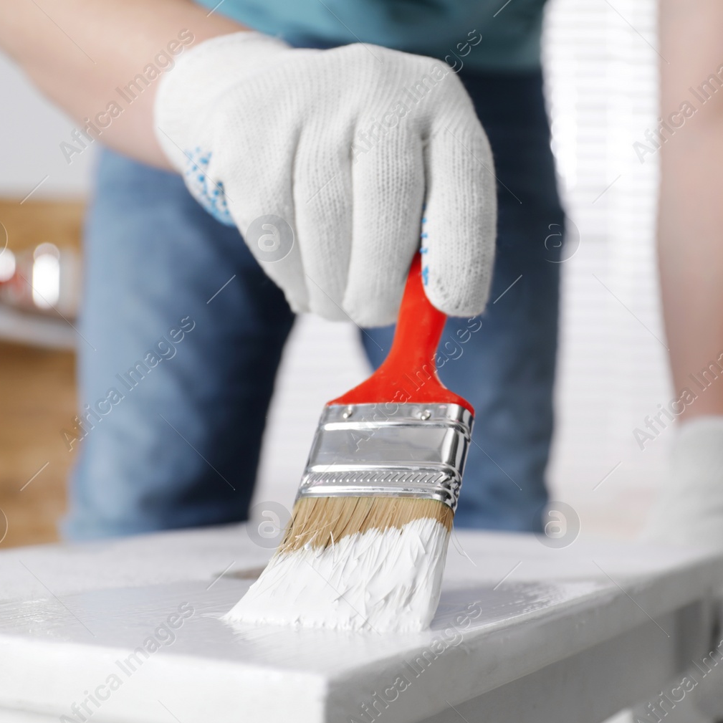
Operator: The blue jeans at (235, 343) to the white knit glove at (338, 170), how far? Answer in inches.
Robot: around 12.7 inches
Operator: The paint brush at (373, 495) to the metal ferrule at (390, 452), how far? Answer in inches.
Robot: around 0.7 inches
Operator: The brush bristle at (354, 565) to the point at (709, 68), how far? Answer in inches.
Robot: around 17.0 inches
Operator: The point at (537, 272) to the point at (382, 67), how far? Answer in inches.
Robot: around 14.1 inches
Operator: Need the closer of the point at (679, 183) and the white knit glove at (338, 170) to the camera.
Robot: the white knit glove at (338, 170)
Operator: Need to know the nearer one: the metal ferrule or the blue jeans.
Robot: the metal ferrule
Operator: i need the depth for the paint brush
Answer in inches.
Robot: around 19.7 inches
